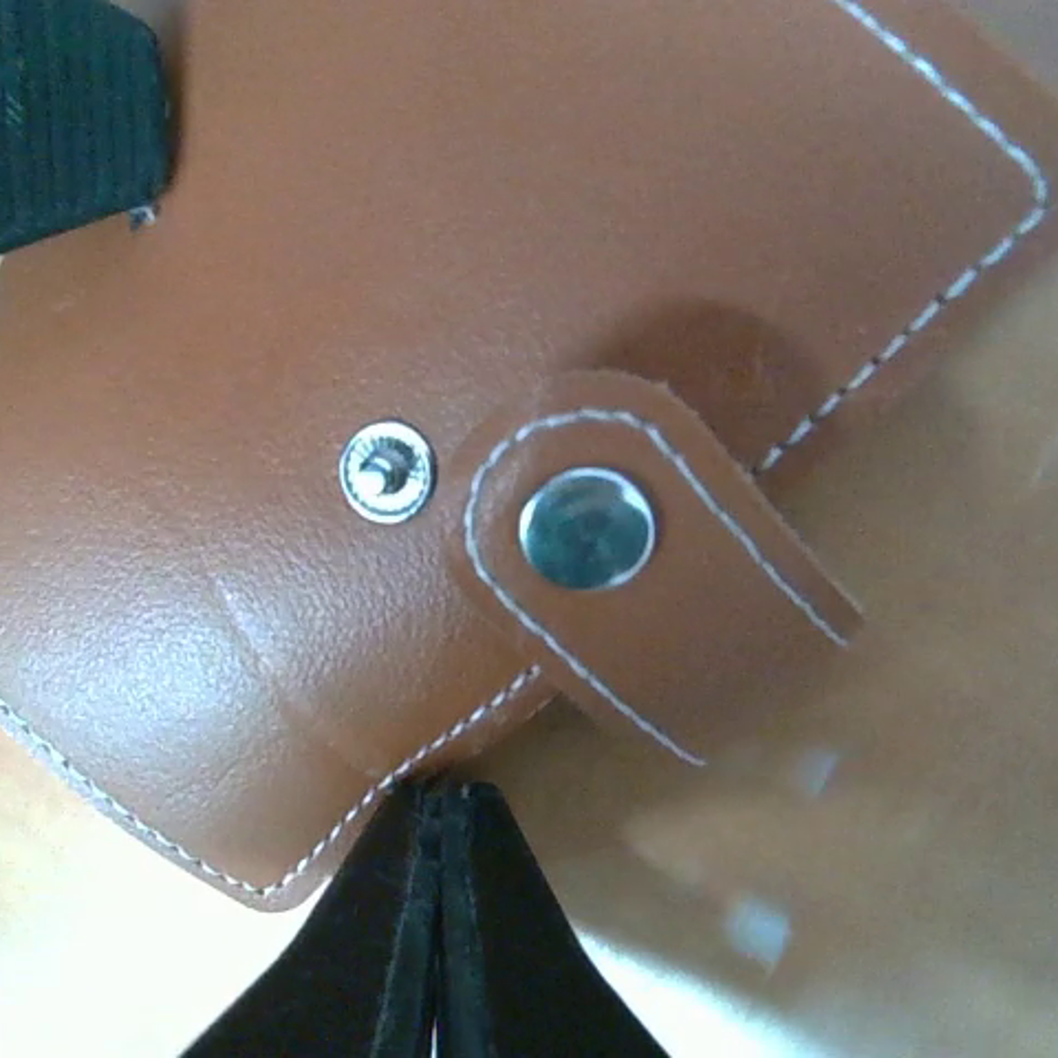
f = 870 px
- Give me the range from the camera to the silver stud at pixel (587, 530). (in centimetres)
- 6.8 centimeters
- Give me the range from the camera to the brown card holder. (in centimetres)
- 7.2 centimeters
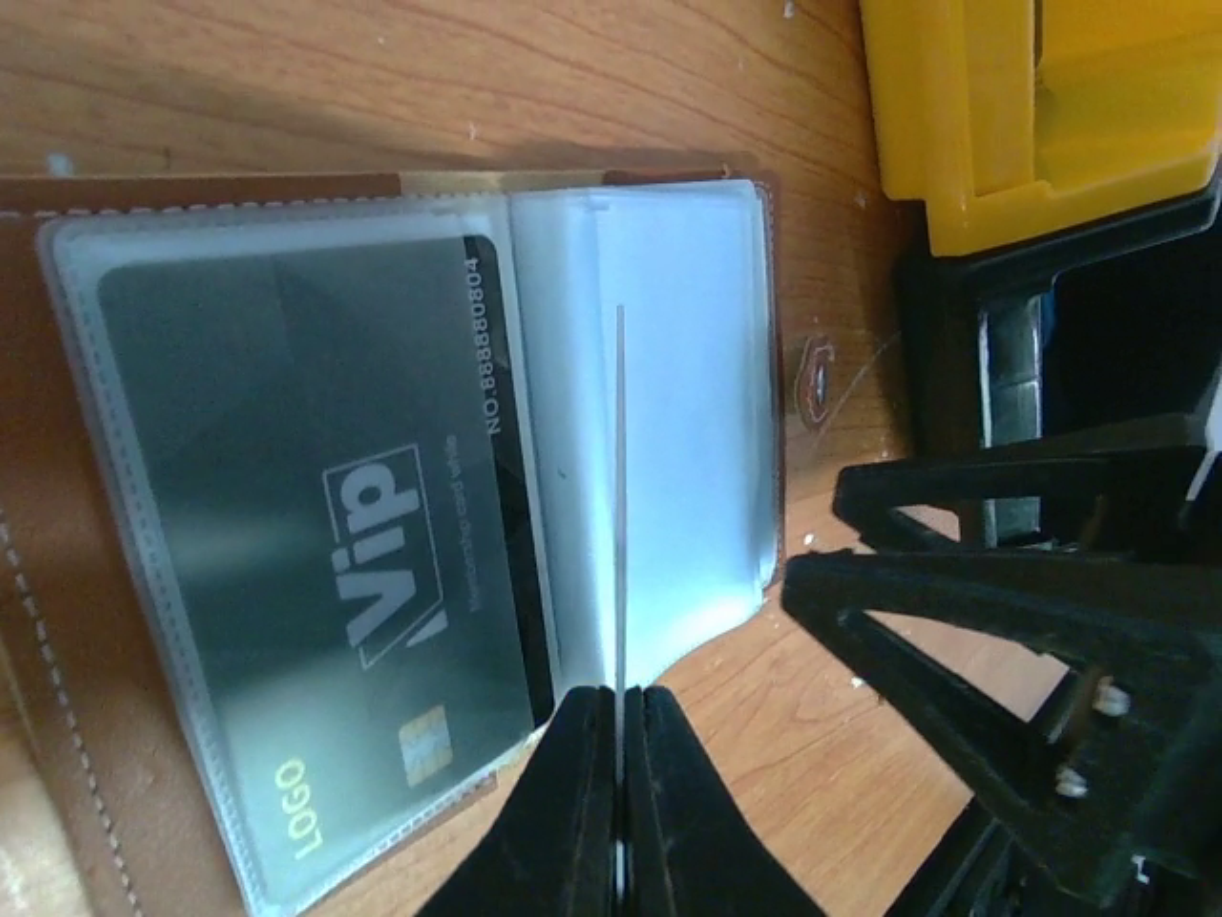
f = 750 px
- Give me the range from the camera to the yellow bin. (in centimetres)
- 21.7 centimeters
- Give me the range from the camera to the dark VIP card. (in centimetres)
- 9.9 centimeters
